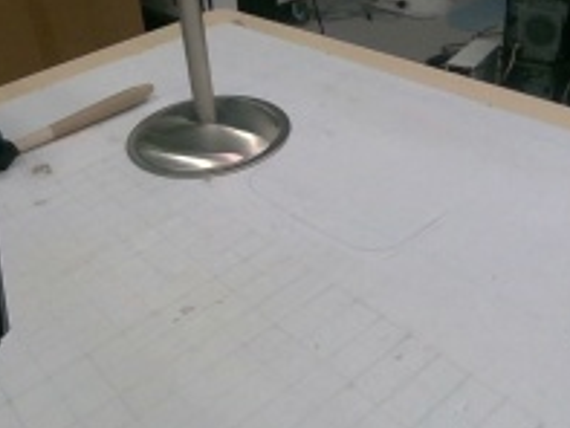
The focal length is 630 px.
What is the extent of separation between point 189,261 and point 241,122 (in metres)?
0.184

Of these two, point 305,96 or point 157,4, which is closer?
point 305,96

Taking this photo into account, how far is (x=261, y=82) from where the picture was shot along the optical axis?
650 millimetres

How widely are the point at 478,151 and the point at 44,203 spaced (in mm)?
348

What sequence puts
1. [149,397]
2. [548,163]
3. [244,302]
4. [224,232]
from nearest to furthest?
1. [149,397]
2. [244,302]
3. [224,232]
4. [548,163]

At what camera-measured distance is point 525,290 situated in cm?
38.2

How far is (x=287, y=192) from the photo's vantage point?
1.578 ft

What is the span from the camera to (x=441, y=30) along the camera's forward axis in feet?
9.010

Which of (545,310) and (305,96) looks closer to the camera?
(545,310)

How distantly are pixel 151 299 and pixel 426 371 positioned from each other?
169 mm

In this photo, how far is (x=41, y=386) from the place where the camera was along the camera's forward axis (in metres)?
0.341

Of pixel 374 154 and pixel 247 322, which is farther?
pixel 374 154

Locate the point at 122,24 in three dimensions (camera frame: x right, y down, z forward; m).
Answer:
(-0.612, -0.714, 2.300)

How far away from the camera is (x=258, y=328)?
369 millimetres

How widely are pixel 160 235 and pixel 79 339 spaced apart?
10.5 cm

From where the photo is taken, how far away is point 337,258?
414 millimetres

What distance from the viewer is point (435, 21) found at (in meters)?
2.836

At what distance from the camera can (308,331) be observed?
14.34 inches

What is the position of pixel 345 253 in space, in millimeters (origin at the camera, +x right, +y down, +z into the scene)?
(39, 25, 419)

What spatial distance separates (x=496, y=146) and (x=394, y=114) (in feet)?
0.314

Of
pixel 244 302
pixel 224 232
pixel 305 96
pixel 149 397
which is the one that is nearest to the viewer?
pixel 149 397

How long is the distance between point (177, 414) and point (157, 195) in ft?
0.693

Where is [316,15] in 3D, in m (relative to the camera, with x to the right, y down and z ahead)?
(0.142, -0.920, 2.912)
